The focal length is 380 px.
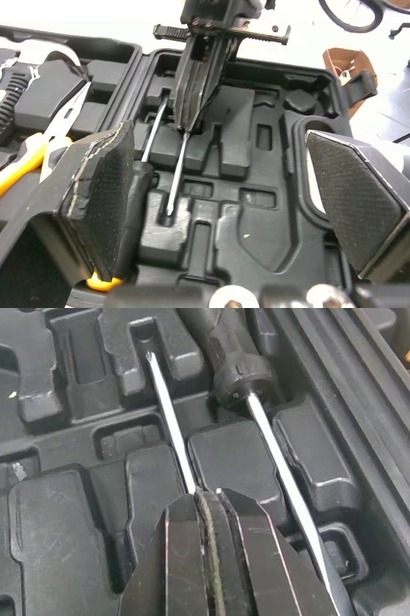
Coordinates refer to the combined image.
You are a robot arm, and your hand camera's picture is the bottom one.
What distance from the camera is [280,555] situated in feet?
0.236

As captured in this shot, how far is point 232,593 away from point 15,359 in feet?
0.371

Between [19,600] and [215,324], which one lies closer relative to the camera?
[19,600]

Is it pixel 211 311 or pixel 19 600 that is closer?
pixel 19 600

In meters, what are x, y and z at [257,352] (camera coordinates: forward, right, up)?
(0.122, 0.016, 0.034)

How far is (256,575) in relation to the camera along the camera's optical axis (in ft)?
0.216

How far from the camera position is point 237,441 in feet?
0.358

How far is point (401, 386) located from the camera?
0.103 meters

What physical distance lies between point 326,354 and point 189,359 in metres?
0.043

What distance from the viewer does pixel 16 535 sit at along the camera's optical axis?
0.098 metres

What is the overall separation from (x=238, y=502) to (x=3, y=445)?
81 mm

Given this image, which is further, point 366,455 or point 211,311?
point 211,311

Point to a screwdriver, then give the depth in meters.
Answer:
[169,414], 0.118 meters

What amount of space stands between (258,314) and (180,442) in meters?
0.051

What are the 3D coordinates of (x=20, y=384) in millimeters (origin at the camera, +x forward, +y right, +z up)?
(123, -61, 26)

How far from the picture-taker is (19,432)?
0.125m

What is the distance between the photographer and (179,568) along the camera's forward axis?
0.066m

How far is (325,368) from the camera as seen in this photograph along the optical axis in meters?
0.111
